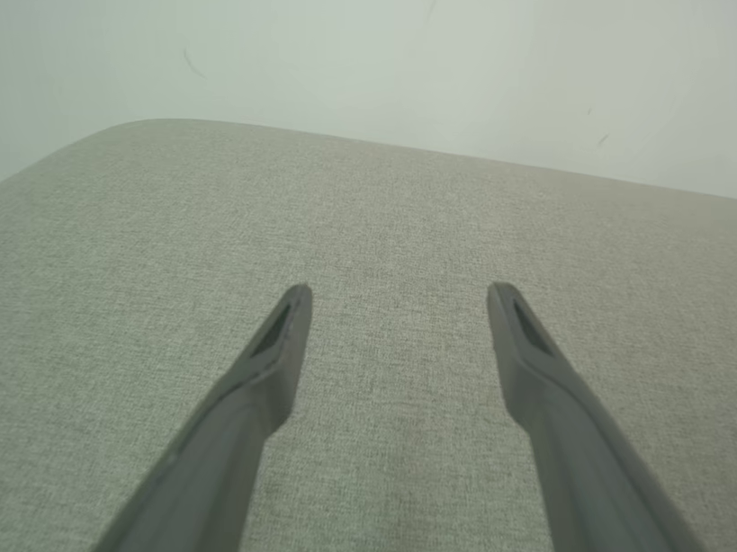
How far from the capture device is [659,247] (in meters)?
0.322

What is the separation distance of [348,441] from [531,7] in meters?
0.587

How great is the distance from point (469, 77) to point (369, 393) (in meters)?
0.533

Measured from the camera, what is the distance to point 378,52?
59.5 centimetres

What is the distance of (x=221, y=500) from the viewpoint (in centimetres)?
6.7

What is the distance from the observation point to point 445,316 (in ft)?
0.795

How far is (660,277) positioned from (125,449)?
0.328 metres

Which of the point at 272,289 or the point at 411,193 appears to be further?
the point at 411,193

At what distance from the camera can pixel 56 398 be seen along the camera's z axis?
194 millimetres

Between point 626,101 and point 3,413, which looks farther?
point 626,101

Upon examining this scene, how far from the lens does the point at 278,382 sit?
0.086 metres

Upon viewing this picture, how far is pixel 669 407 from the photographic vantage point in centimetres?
20.7

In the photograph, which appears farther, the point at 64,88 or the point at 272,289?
the point at 64,88

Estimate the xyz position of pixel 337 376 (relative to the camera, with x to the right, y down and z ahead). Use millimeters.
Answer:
(-14, 48, 210)

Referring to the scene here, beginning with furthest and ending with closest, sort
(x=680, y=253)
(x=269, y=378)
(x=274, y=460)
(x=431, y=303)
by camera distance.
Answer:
(x=680, y=253) > (x=431, y=303) > (x=274, y=460) > (x=269, y=378)

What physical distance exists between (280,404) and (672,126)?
71.9 cm

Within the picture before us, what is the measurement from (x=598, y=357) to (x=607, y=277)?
0.079 meters

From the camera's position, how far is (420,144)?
0.654 meters

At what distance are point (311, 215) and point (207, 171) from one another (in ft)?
0.378

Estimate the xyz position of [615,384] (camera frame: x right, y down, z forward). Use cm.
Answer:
(12.8, 5.6, 21.5)

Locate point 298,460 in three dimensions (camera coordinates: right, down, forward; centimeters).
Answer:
(-2.8, 7.6, 18.0)

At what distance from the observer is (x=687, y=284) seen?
0.285m

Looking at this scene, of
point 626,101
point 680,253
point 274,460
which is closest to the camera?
point 274,460
